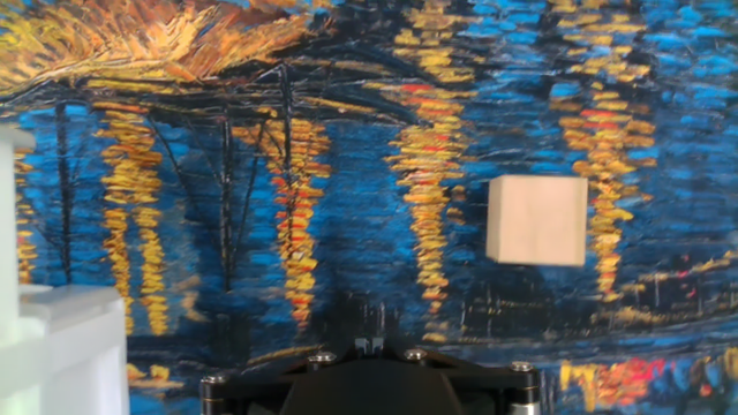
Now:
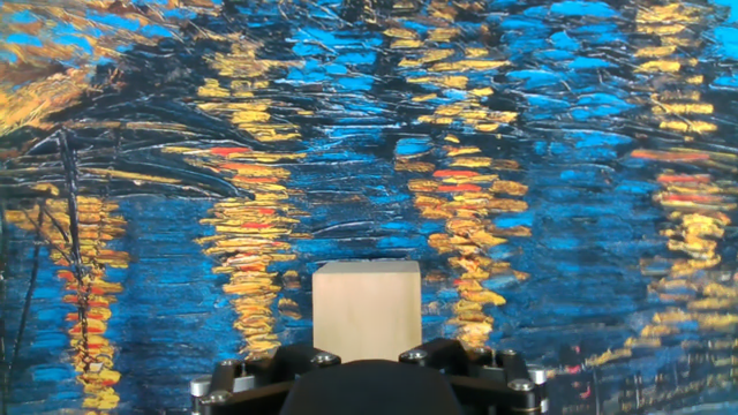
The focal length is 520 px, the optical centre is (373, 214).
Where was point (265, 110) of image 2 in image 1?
[447, 56]
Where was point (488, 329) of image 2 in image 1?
[617, 239]
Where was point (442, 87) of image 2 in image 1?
[591, 43]
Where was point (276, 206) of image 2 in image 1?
[450, 134]
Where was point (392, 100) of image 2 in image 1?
[550, 53]
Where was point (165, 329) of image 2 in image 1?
[356, 227]
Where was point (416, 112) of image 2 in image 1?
[569, 63]
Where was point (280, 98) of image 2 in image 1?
[460, 47]
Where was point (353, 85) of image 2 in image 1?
[520, 39]
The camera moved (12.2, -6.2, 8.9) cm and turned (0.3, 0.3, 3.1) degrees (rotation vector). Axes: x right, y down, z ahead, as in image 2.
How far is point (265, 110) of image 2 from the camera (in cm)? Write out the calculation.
Same point in image 1: (447, 56)
Lens distortion: small
Without the rotation = (447, 56) rotated by (-0.3, -0.3, -3.1) degrees = (436, 55)
Parallax in x = 436 - 265 = 171 px
Pixels from centre = 436 - 373 = 63 px
Depth = (focal length * move right - pixels from centre * move ahead) / parallax = (520 * 12.2 - 63 * 8.9) / 171 = (6344 - 560.7) / 171 = 5783.3 / 171 = 33.8 cm
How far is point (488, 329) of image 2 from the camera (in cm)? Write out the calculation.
Same point in image 1: (617, 239)
Lens distortion: small
Without the rotation = (617, 239) rotated by (-0.3, -0.3, -3.1) degrees = (615, 229)
Parallax in x = 615 - 488 = 127 px
Pixels from centre = 615 - 373 = 242 px
Depth = (focal length * move right - pixels from centre * move ahead) / parallax = (520 * 12.2 - 242 * 8.9) / 127 = (6344 - 2153.8) / 127 = 4190.2 / 127 = 33.0 cm
